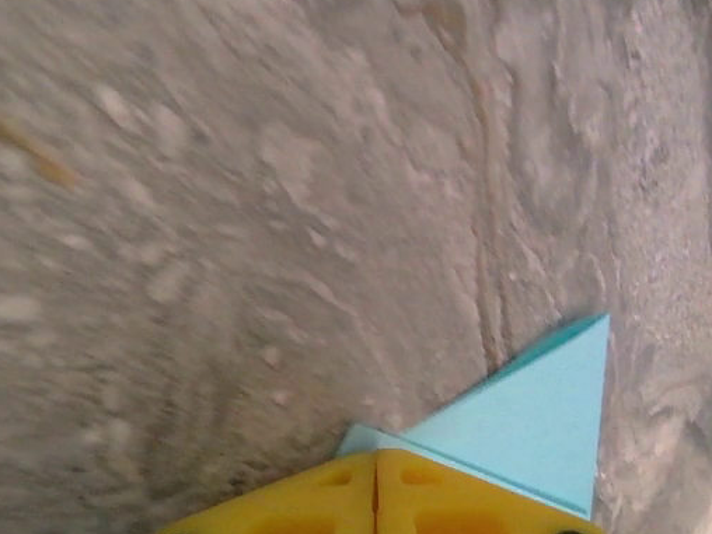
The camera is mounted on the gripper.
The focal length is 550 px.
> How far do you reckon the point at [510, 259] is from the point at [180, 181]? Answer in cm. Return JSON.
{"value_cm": 6.7}
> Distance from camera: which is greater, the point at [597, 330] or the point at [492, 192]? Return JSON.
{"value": "point at [597, 330]"}
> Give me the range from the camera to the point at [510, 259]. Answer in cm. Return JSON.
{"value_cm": 10.6}
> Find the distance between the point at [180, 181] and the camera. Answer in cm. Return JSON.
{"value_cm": 6.2}
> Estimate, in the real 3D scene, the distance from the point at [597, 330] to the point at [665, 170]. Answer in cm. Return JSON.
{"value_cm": 4.7}
